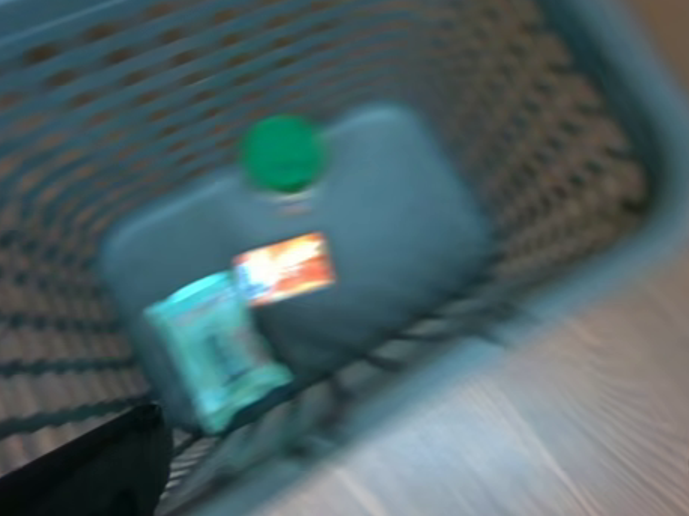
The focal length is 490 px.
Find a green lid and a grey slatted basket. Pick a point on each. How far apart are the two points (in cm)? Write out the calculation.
Green lid: at (282, 148), depth ≈ 41.8 cm
Grey slatted basket: at (522, 154), depth ≈ 41.7 cm
Offset across the image ≈ 20.6 cm
Depth offset = 41.8 − 41.7 = 0.1 cm
Straight-line distance = √(offset across the image² + depth offset²) = √(20.6² + 0.1²) = 20.6 cm
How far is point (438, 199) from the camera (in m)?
0.519
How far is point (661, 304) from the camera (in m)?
0.556
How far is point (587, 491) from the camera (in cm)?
49.7
